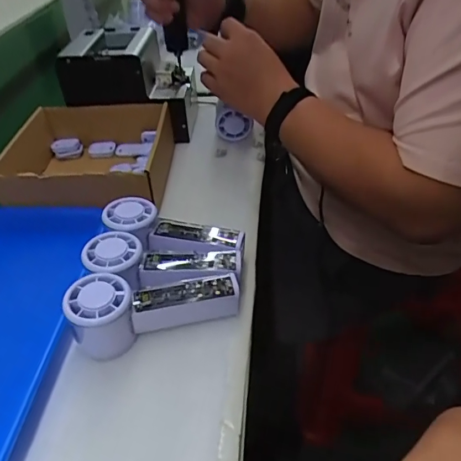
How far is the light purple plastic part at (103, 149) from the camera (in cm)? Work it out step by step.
Opposite edges: (88, 150), (115, 148)
Physical size ≈ 4.4 cm
Apparent size = √((115 − 88)² + (150 − 148)²) = 27 px
Focal length ≈ 440 px
Depth = focal length × physical size ÷ apparent size = 440 × 4.4 ÷ 27 = 71.7 cm
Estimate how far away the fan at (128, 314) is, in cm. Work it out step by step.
Opposite edges: (72, 332), (234, 273)
Physical size ≈ 16.1 cm
Apparent size = √((234 − 72)² + (332 − 273)²) = 172 px
Depth = focal length × physical size ÷ apparent size = 440 × 16.1 ÷ 172 = 41.2 cm
